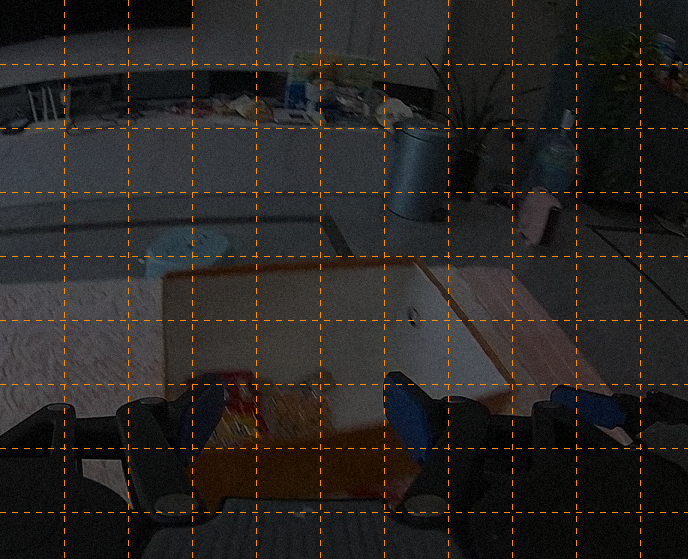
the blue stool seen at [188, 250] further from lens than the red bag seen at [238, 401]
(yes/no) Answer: yes
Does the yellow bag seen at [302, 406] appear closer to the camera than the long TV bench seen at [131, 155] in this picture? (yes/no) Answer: yes
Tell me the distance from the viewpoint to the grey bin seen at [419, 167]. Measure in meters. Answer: 1.65
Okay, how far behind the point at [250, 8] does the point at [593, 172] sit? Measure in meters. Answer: 0.87
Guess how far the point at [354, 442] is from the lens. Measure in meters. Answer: 0.30
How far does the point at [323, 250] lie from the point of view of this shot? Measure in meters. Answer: 1.48
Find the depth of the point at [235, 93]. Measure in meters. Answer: 1.75
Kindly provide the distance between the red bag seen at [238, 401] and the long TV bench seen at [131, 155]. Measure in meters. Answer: 1.44
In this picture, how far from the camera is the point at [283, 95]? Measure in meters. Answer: 1.81
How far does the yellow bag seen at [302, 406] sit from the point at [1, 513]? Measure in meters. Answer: 0.38
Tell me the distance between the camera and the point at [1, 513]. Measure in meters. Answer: 0.04
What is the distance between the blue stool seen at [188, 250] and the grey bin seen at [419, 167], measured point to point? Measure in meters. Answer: 0.99
